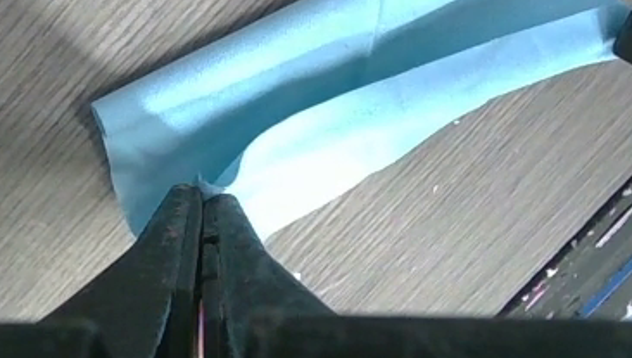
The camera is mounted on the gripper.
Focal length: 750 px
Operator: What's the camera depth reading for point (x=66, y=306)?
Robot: 85 millimeters, roughly.
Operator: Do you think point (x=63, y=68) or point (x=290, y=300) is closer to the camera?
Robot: It's point (x=290, y=300).
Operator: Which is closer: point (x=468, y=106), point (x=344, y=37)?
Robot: Looks like point (x=344, y=37).
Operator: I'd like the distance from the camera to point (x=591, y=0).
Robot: Maybe 183 millimeters.
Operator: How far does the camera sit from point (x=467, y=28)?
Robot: Estimated at 174 millimeters.
